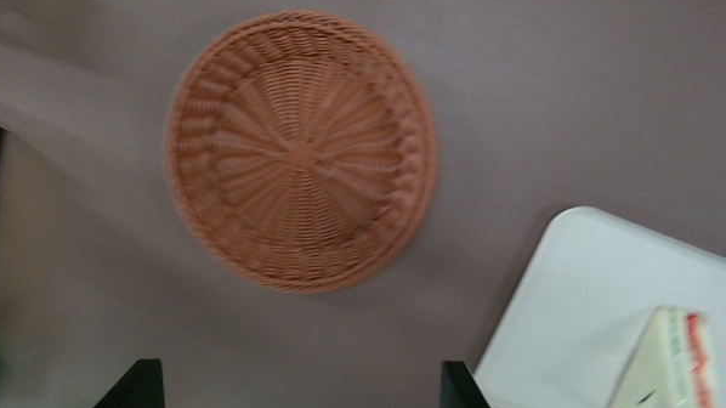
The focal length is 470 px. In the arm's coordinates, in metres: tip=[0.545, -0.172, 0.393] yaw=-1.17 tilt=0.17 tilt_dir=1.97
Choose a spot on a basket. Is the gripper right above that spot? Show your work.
Basket: at (304, 147)
Going straight down, the gripper lands at: (384, 208)
Error right in the picture ~ -0.091 m
Error up in the picture ~ 0.067 m
Picture right, in the arm's axes = (cos(yaw), sin(yaw)) = (cos(-1.17), sin(-1.17)) = (0.390, -0.921)
Picture up, in the arm's axes = (-sin(yaw), cos(yaw)) = (0.921, 0.390)
Move = error right * picture right + error up * picture up = -0.091 * (0.390, -0.921) + 0.067 * (0.921, 0.390) = (0.026, 0.110) m
New position = tip + move = (0.545, -0.172) + (0.026, 0.110) = (0.571, -0.062) m
Distance to move = sqrt(0.026**2 + 0.110**2) = 0.113 m
Lined up (within 0.02 m)? 0.113 >= 0.02, so no
